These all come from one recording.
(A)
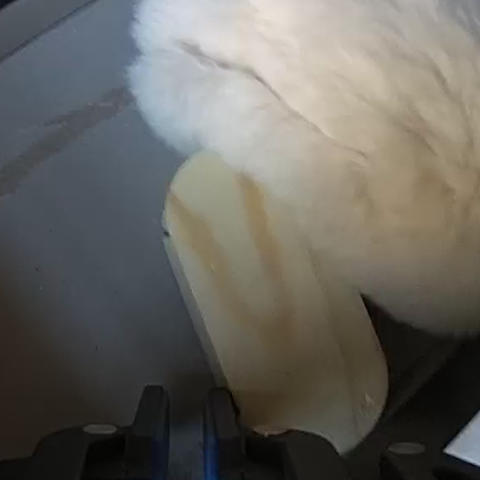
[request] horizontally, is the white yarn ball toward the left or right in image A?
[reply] right
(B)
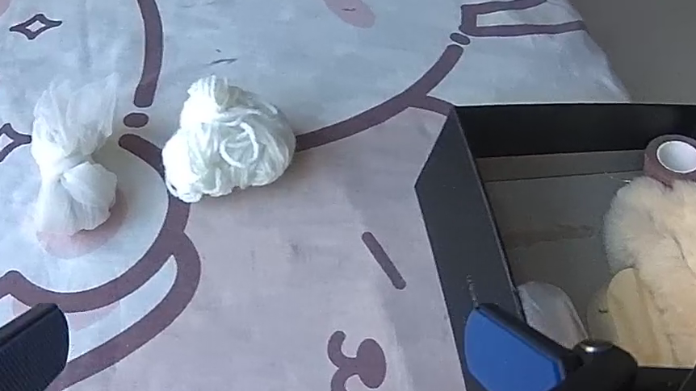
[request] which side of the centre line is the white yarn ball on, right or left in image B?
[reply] left
